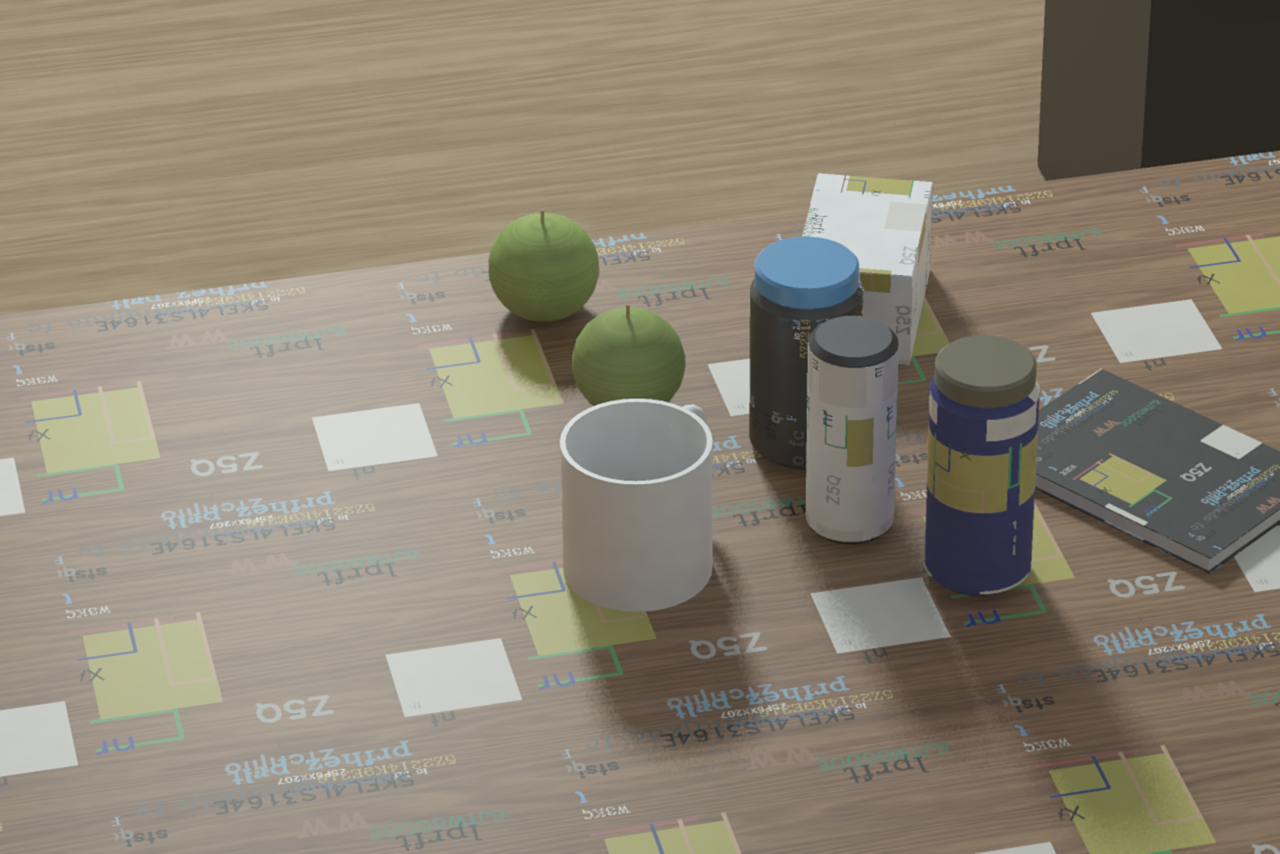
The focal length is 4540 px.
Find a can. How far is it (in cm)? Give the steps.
Location: (851, 429)
Endpoints: (849, 544), (854, 316)
Apparent size = sqrt((854 - 849)^2 + (544 - 316)^2) = 228 px
Real size ≈ 14.0 cm
Distance = focal length * real size / apparent size = 4540 * 14.0 / 228 = 278.8 cm
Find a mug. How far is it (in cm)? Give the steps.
Location: (637, 504)
Endpoints: (636, 399), (636, 611)
Apparent size = 611 - 399 = 212 px
Real size ≈ 12.7 cm
Distance = focal length * real size / apparent size = 4540 * 12.7 / 212 = 272.0 cm
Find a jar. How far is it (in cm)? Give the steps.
Location: (783, 330)
Endpoints: (804, 468), (807, 236)
Apparent size = sqrt((807 - 804)^2 + (468 - 236)^2) = 232 px
Real size ≈ 14.3 cm
Distance = focal length * real size / apparent size = 4540 * 14.3 / 232 = 279.8 cm
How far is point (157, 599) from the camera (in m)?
2.68
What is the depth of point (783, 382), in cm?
275.0
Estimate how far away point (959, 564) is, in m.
2.66
